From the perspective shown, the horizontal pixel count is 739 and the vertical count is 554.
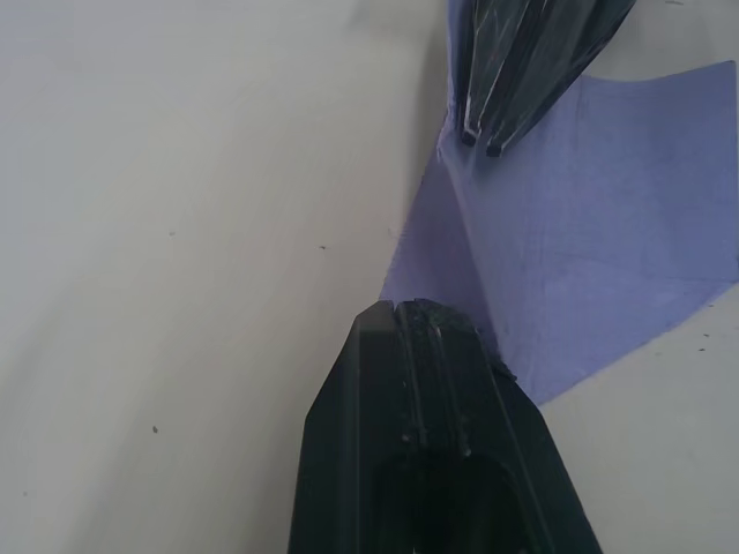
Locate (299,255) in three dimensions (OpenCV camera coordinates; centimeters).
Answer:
(-1.9, -0.6, 12.2)

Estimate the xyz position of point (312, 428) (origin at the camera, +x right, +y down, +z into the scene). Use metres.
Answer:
(-0.008, 0.021, 0.063)

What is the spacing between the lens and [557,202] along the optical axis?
0.359 feet

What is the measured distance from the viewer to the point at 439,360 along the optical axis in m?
0.067

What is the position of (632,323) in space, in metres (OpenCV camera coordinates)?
(0.058, 0.011, 0.100)

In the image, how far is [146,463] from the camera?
0.334ft

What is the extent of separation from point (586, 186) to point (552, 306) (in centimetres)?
3.4

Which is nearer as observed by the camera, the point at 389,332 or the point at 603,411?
the point at 389,332

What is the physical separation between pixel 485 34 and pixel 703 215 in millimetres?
69

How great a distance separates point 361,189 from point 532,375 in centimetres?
6.7

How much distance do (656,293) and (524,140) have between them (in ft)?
0.156

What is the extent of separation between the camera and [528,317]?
9.8cm

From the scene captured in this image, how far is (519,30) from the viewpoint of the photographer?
0.306 ft

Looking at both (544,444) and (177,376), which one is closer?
(544,444)

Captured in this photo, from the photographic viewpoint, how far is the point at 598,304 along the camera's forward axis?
101mm

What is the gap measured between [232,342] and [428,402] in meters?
0.067

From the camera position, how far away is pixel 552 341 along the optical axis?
9.7 centimetres

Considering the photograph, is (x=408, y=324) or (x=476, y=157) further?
(x=476, y=157)

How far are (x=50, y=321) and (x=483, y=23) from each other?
5.14 inches

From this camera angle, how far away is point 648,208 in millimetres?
111

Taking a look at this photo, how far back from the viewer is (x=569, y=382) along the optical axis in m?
0.095
